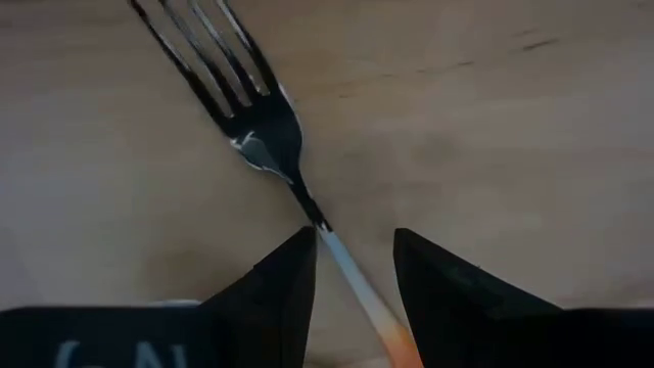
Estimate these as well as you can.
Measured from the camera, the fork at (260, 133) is 10 cm away.
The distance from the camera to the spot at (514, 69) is 11 cm.
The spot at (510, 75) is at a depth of 11 cm.
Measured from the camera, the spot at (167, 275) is 11 cm away.
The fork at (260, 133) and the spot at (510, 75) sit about 8 cm from each other.
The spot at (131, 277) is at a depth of 11 cm.
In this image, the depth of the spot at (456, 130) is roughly 11 cm.
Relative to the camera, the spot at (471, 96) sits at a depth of 11 cm.
